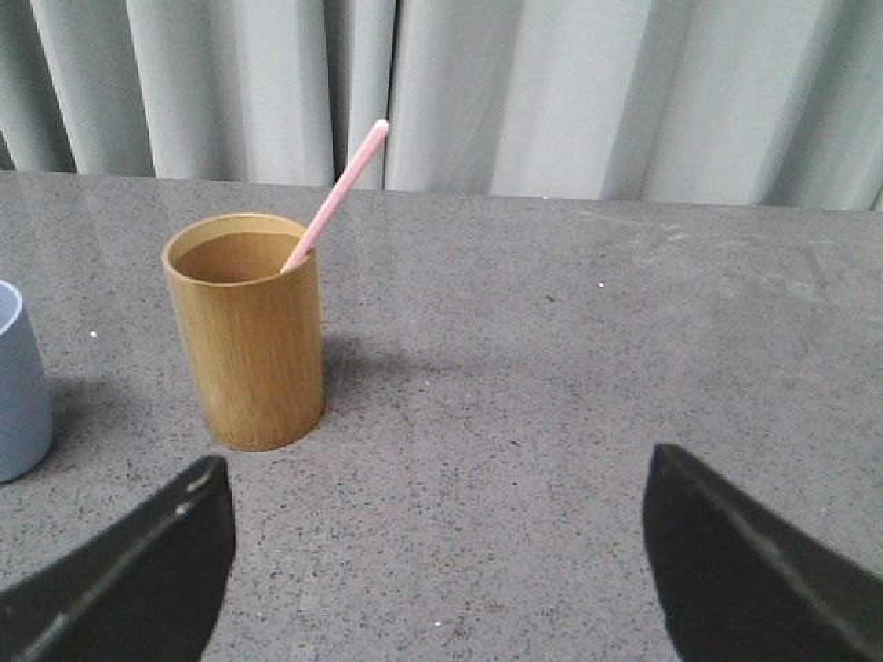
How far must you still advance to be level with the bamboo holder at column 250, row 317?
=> 24.1 centimeters more.
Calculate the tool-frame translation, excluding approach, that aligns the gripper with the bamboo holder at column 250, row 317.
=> You'd move 10.4 centimeters left and 5.8 centimeters down.
